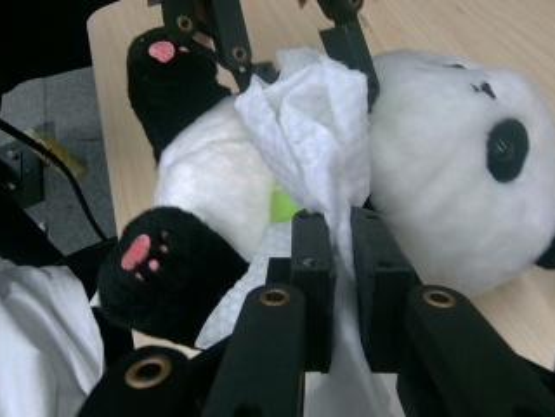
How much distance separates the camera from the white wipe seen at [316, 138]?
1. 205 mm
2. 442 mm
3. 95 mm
3
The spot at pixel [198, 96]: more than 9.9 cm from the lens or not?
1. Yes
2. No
1
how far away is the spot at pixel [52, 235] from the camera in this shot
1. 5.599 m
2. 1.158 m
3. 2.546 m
2
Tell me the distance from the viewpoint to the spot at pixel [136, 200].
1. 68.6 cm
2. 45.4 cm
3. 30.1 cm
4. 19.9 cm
3
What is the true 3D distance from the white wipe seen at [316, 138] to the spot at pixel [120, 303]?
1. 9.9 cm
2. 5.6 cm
1
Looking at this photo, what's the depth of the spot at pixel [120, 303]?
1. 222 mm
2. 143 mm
2
